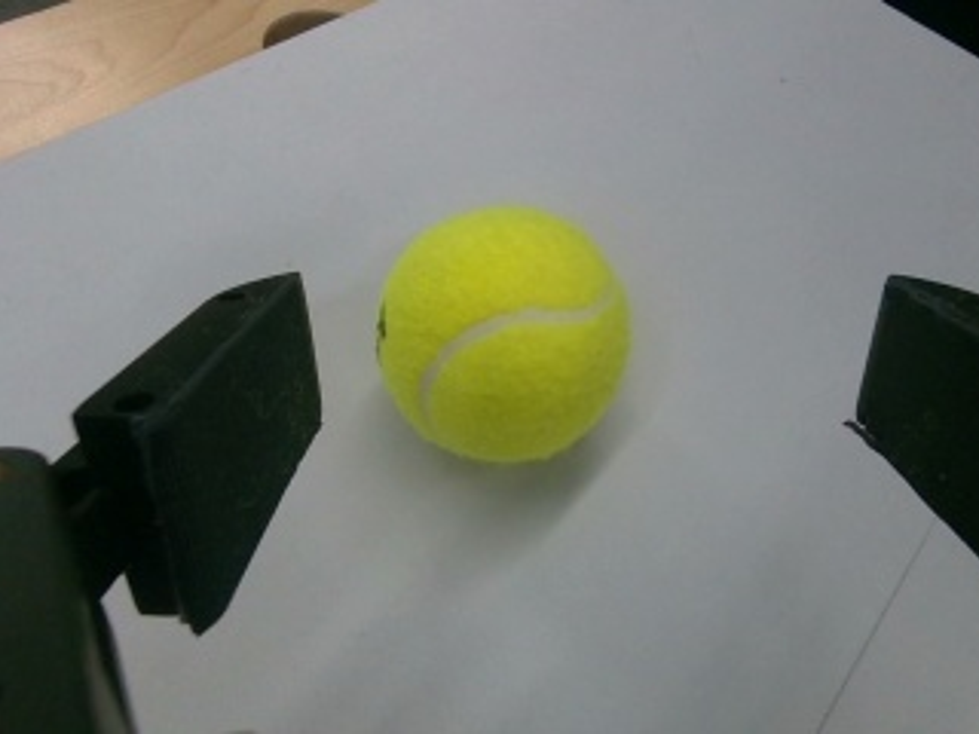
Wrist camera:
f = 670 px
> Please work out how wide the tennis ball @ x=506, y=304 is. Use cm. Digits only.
6.1
